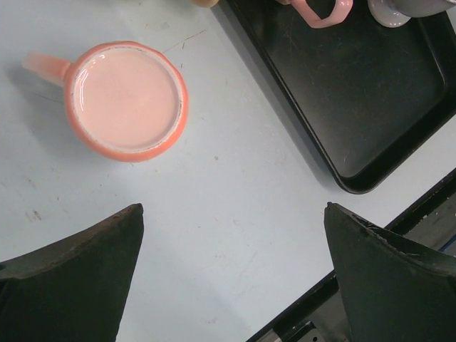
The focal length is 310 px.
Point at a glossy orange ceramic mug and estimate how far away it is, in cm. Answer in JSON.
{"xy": [125, 90], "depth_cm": 20.2}
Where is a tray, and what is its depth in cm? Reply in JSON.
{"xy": [374, 81], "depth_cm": 37.2}
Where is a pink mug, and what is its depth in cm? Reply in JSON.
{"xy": [311, 18], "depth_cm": 27.4}
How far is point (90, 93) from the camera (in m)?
0.20
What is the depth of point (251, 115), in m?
0.33
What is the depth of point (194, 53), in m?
0.30
